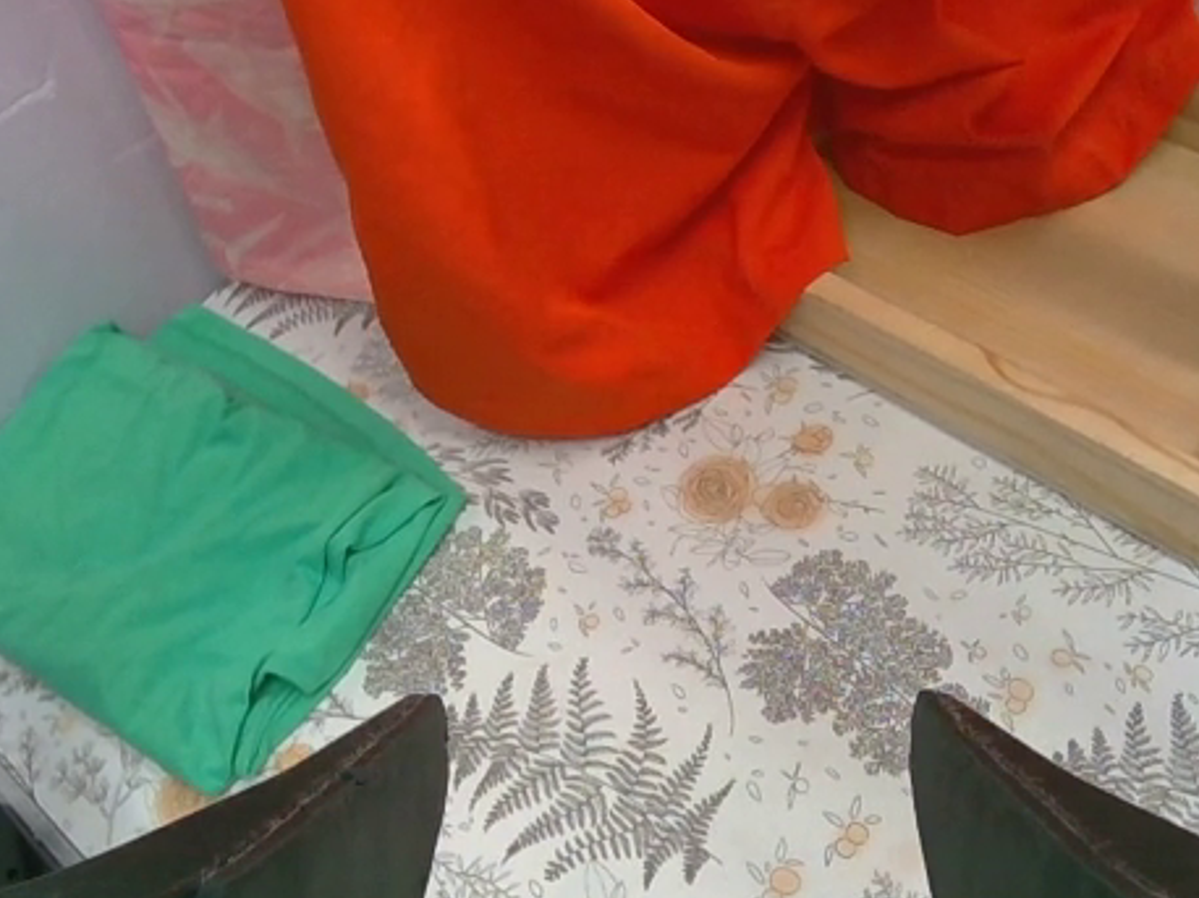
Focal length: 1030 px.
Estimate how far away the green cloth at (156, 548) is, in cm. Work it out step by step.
Physical size ≈ 22.8 cm
Endpoints: (53, 690), (295, 361)
Size in the image = sqrt((295 - 53)^2 + (690 - 361)^2) = 408 px
Distance from the camera = focal length * physical size / size in the image = 1030 * 22.8 / 408 = 57.6 cm
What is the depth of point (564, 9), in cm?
42.3
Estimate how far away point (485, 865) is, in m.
0.462
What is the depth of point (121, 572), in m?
0.544
